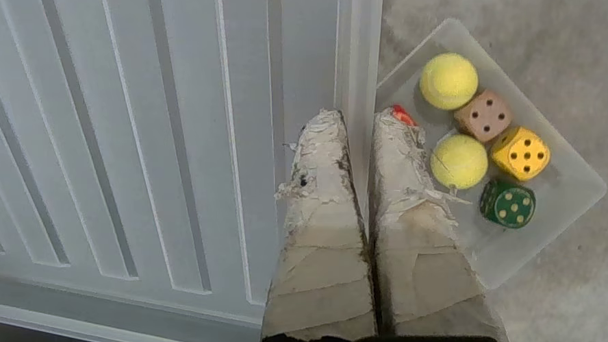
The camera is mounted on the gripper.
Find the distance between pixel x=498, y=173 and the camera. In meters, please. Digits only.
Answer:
0.55
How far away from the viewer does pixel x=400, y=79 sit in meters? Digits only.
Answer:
0.52
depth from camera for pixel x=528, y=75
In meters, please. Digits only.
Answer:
0.54
